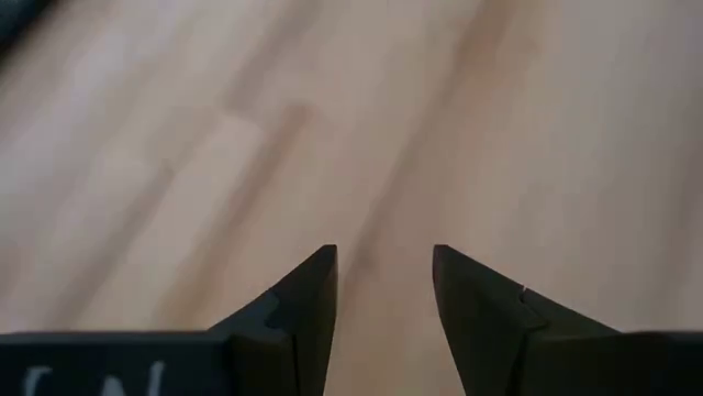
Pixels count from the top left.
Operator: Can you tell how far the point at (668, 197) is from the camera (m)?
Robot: 0.170 m
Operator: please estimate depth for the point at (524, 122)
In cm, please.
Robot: 20.0 cm
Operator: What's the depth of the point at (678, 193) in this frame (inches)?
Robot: 6.7 in
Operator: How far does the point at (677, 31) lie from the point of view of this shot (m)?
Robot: 0.200 m
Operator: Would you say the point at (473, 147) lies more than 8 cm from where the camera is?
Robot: Yes
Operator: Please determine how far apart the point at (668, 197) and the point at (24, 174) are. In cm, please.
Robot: 42.4 cm
